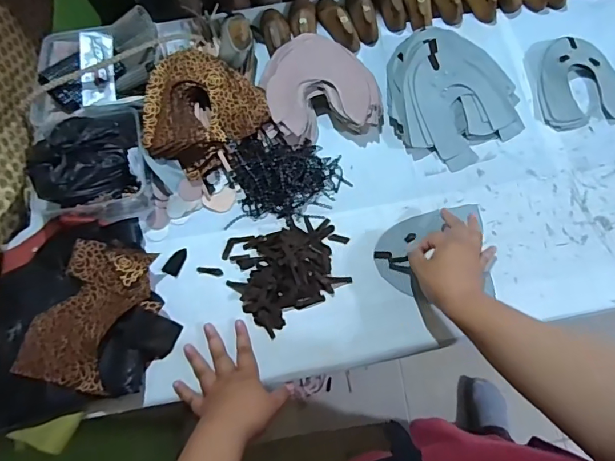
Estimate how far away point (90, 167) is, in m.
0.625
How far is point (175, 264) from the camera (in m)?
0.668
